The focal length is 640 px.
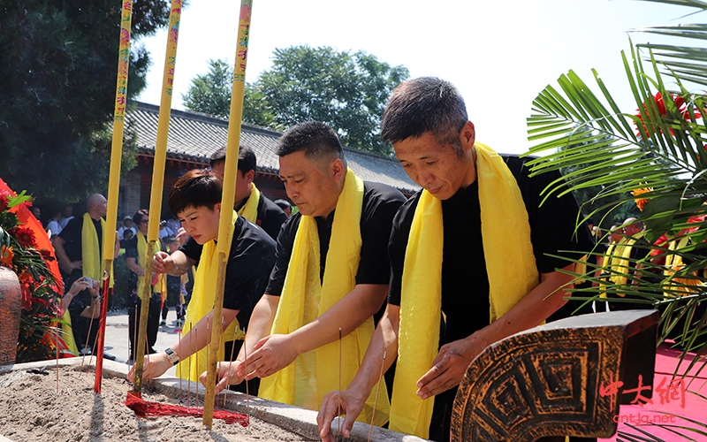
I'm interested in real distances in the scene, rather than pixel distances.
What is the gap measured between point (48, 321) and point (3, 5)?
8.15 meters

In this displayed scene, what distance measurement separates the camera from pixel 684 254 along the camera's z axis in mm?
1159

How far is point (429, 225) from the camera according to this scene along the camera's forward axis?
2125mm

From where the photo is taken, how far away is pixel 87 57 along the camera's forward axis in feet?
35.0

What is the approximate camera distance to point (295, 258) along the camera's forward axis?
272cm

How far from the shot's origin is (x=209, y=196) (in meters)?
2.91

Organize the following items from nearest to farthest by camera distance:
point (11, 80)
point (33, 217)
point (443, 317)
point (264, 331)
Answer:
1. point (443, 317)
2. point (264, 331)
3. point (33, 217)
4. point (11, 80)

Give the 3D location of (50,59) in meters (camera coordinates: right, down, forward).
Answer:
(-4.84, -2.58, 10.23)

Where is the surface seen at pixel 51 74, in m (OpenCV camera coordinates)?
(-4.84, -2.35, 10.27)

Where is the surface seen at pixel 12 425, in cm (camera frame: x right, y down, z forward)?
(-119, 71, 223)

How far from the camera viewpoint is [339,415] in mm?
1891

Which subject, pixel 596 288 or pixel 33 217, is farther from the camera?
pixel 33 217

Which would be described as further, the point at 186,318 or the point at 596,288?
the point at 186,318

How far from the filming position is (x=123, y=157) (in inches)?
467

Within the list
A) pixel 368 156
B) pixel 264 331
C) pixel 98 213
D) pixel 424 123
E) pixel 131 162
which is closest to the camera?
pixel 424 123

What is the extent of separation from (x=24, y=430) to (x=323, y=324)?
1.07 meters

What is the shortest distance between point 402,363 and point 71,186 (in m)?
10.1

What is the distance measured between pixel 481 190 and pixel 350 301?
2.18 ft

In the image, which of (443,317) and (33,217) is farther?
(33,217)

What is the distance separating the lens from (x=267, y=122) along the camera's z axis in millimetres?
34281

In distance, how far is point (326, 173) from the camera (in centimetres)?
260

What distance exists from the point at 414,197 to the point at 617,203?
1.16 metres

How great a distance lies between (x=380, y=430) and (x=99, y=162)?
10.6 meters
